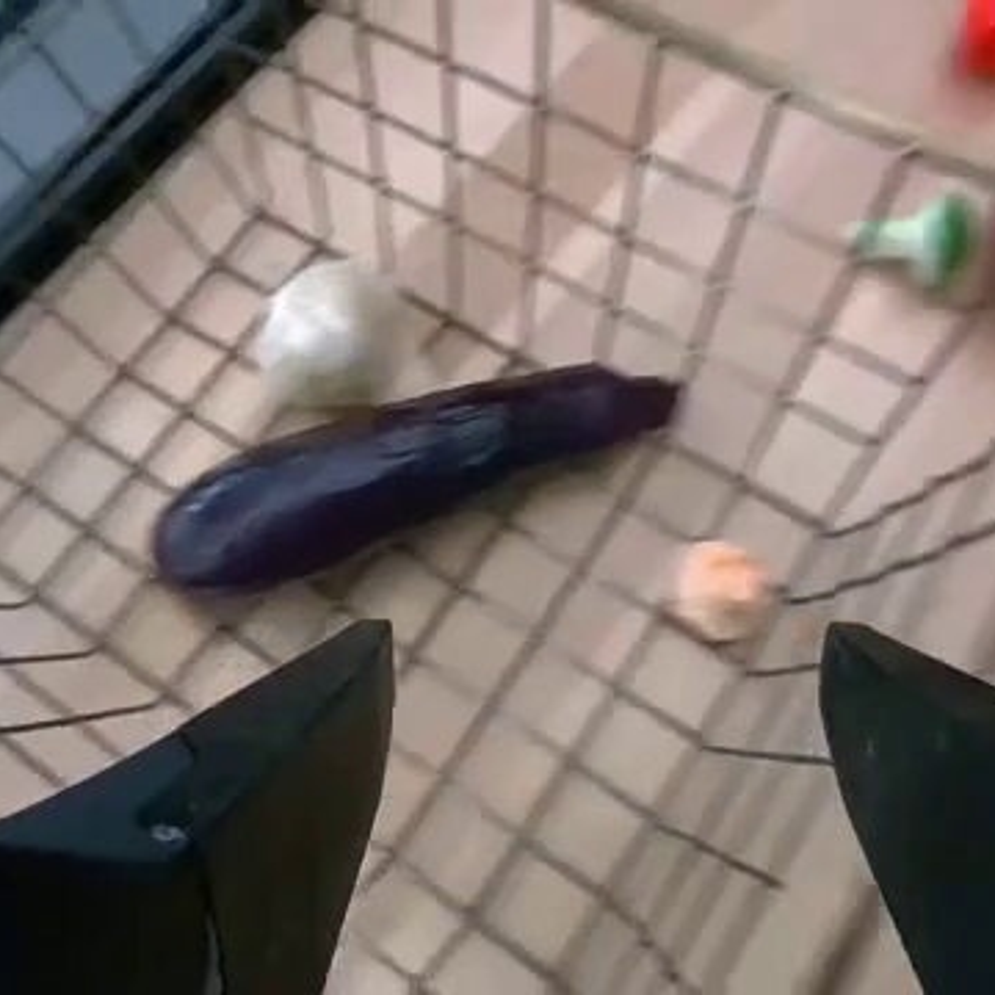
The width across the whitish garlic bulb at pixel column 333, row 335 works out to 4.2 centimeters.
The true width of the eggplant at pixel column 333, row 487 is 3.4 centimeters.
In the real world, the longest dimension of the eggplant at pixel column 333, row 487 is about 16.1 centimeters.
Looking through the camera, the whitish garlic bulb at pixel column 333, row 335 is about 26.5 centimeters away.
